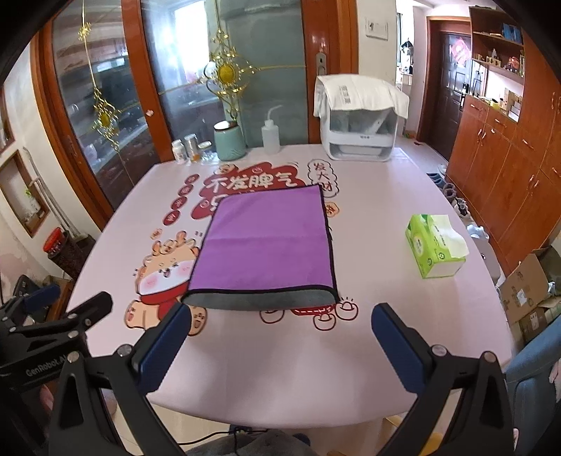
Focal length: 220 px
(1) How far off is point (254, 220) from whoever took this picture, in inches?
Solution: Roughly 20.3 in
(2) Point (200, 371) — depth, in inches?
Solution: Roughly 11.7 in
(3) For point (156, 399) and point (376, 171), whose distance to the camera is larger?
Solution: Point (376, 171)
(4) I need to know which is nearer the camera, point (223, 88) or point (335, 292).
Solution: Point (335, 292)
(5) Compute the depth of point (252, 256) in camera coordinates. Measure in inches.
Solution: Roughly 17.6 in
(6) how far away is point (156, 399) from point (335, 292)
Measure in inches.
Solution: Roughly 15.1 in
